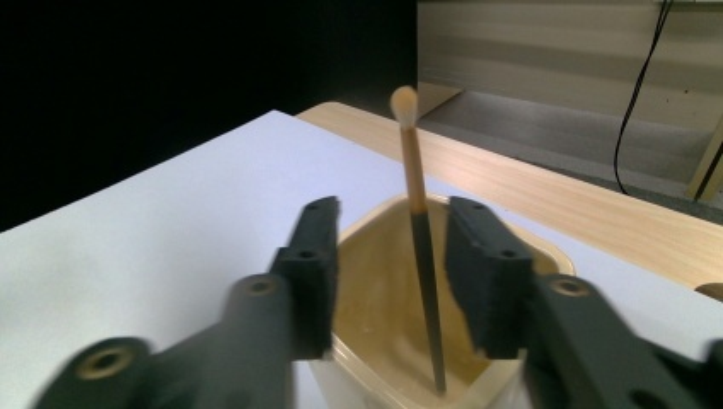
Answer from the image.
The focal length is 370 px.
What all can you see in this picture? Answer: I can see dark gripper fingers, a thin stick with a pale rounded tip, a cream container, a white surface, a light wood edge and a black cable in the background.
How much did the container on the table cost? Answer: I can't tell what the container cost from a photo.
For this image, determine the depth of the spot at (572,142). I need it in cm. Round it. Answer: 149 centimetres.
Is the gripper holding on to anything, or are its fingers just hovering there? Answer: Unclear, possibly a thin stick
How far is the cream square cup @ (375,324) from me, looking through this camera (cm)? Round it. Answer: 19 centimetres.
